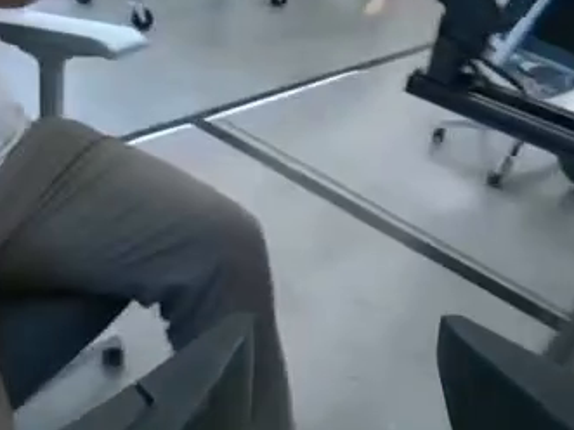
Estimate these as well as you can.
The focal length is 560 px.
Okay, the spot at x=550, y=11 versus the spot at x=285, y=318: which one's closer to the camera? the spot at x=285, y=318
Has the spot at x=202, y=68 got more than 2 meters of space between it and the camera? Return a boolean. true
Is the spot at x=559, y=82 less than 4 meters away from where the picture was taken? Return a boolean. true
Find the difference in distance from the camera, the spot at x=318, y=85 versus the spot at x=463, y=11. A rough figure will do. ~2.3 meters
How far from the camera would you say the spot at x=455, y=59 is? A rough figure will do. ~0.6 meters
